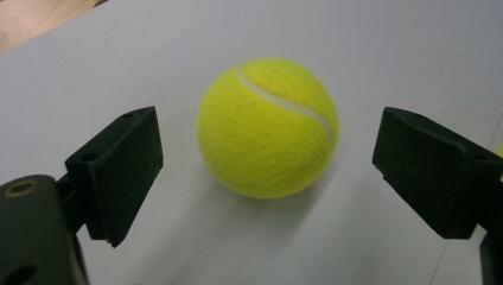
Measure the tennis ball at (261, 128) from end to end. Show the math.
Real size: about 6.0 cm
Edge pixels: (197, 128), (337, 128)
Size in the image = 337 - 197 = 140 px
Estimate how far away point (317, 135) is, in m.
0.101
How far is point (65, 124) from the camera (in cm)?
15.9
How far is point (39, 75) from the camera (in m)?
0.177
